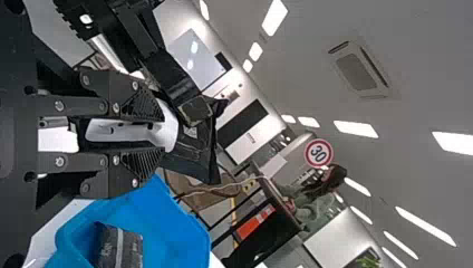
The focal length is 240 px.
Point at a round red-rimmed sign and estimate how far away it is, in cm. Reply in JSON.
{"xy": [319, 150], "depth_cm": 385.6}
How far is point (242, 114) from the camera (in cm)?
815.1
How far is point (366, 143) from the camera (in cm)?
432.4
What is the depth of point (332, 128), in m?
5.240
